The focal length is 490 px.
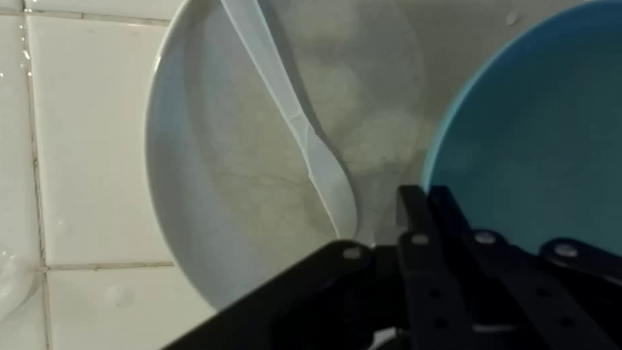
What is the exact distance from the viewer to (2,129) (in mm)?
210

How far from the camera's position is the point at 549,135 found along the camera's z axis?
201mm

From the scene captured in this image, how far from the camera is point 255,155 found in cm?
22.4

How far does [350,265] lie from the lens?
0.380 ft

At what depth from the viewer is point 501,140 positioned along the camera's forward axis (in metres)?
0.195

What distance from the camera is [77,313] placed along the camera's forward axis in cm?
24.0

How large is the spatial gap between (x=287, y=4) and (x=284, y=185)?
0.082 m

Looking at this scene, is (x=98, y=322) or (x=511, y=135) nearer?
(x=511, y=135)

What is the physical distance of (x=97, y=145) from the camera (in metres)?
0.219

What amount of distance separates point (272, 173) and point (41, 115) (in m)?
0.100

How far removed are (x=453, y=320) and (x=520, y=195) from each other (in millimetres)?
133

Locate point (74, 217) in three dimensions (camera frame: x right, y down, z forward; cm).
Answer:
(-10.6, 1.9, 22.6)

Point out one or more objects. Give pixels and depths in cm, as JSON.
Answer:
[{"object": "white plastic knife", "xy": [270, 62], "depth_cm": 19.7}, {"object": "bowl", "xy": [594, 135], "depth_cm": 20.5}]

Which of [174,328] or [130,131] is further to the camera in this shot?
[174,328]

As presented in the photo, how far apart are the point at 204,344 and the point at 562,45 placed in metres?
0.168

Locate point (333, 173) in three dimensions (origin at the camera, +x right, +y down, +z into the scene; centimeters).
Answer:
(1.1, -0.1, 22.7)

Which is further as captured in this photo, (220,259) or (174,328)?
(174,328)

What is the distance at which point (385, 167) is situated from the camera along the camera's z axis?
24.3 centimetres
